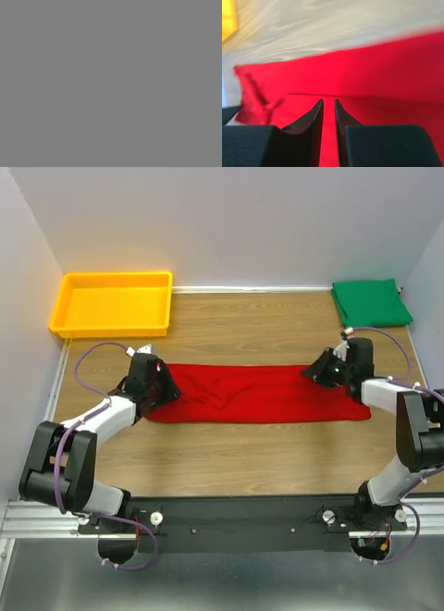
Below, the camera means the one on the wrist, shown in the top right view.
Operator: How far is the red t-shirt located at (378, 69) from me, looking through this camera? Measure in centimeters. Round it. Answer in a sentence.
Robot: The camera sees the red t-shirt located at (378, 69) at a depth of 15 cm.
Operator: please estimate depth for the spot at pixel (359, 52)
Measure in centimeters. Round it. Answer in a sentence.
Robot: The spot at pixel (359, 52) lies at roughly 17 cm from the camera.
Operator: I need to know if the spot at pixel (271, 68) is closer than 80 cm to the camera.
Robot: yes
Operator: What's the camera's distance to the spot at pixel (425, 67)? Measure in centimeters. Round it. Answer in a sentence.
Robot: The distance from the camera to the spot at pixel (425, 67) is 12 cm.
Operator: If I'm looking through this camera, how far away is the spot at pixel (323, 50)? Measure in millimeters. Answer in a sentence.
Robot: Relative to the camera, the spot at pixel (323, 50) sits at a depth of 204 mm.
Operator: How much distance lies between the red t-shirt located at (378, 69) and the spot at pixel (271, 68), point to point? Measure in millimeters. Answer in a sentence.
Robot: In the real scene, the red t-shirt located at (378, 69) and the spot at pixel (271, 68) are separated by 248 mm, point to point.
